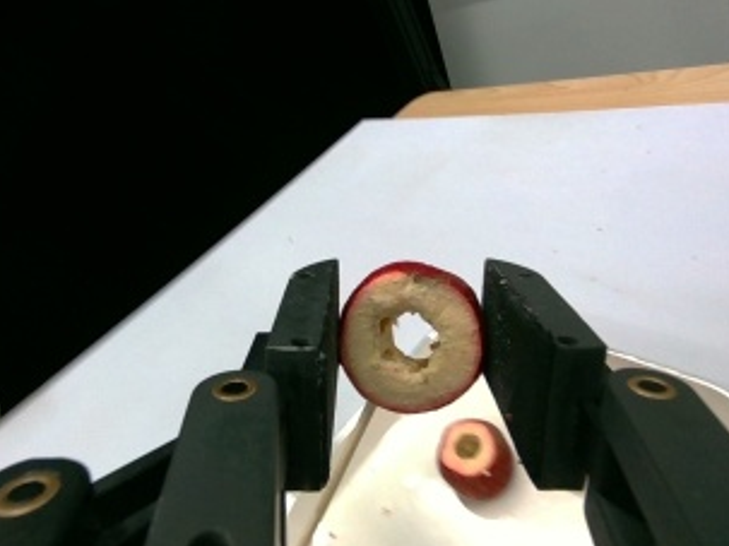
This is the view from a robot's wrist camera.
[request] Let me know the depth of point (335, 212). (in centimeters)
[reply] Point (335, 212) sits about 48.2 cm away.
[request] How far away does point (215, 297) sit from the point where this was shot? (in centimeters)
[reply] It's roughly 46.4 cm from the lens.
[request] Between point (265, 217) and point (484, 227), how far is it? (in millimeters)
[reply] 271 mm
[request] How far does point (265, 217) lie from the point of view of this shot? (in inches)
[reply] Looks like 21.7 in.
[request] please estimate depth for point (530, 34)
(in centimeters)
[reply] Around 147.3 cm.
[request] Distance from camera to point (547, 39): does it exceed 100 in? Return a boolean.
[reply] false
